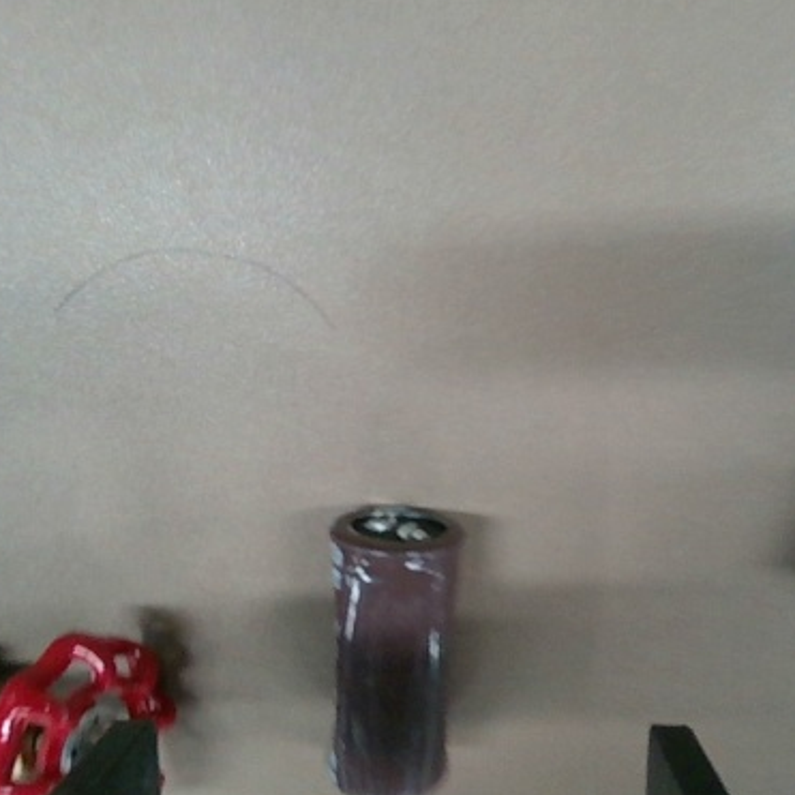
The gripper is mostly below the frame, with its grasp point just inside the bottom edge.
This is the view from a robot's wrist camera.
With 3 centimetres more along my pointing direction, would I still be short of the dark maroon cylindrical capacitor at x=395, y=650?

No

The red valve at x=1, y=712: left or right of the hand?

Easy: left.

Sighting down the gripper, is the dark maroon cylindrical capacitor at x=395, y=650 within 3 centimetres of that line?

Yes

